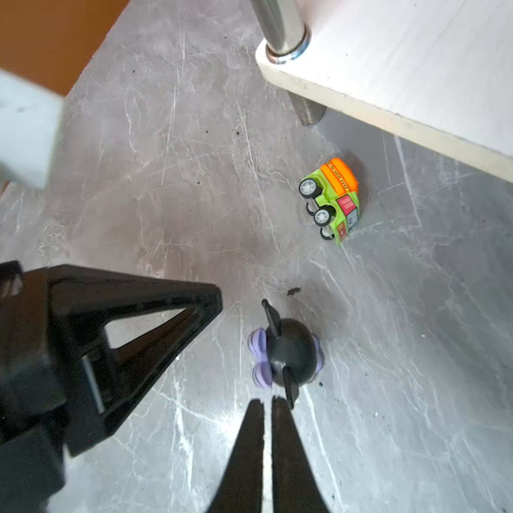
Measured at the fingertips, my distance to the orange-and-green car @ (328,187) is 143 mm.
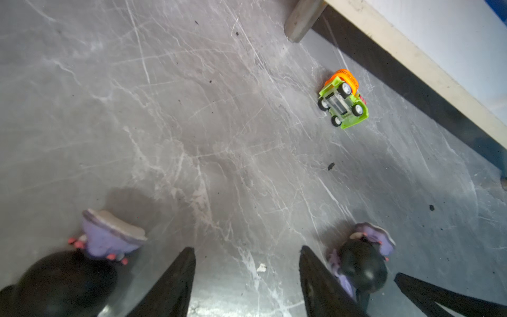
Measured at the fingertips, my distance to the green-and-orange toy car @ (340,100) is 158 mm.
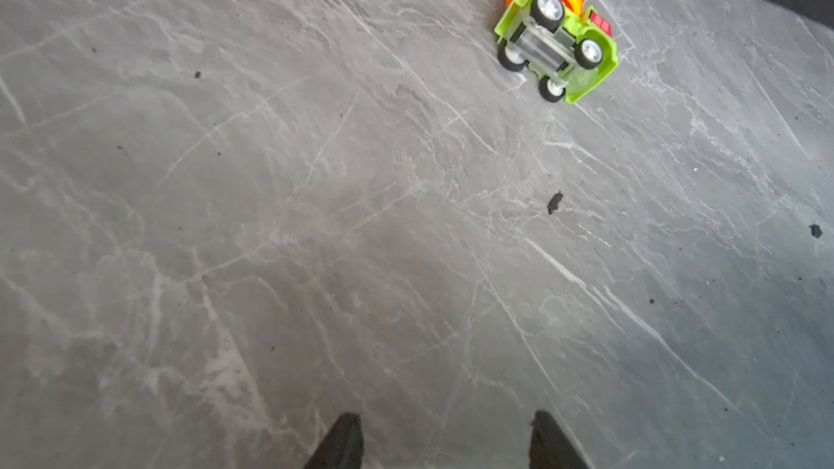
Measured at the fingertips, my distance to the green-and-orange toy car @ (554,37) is 135 mm.
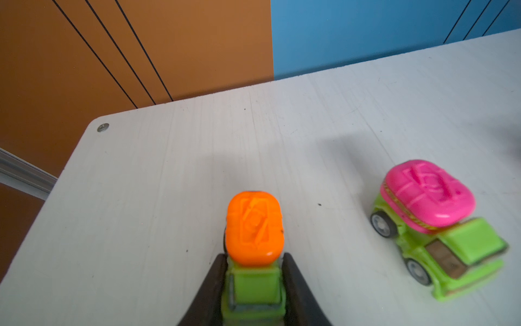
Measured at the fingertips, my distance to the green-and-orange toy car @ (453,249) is 83 mm.
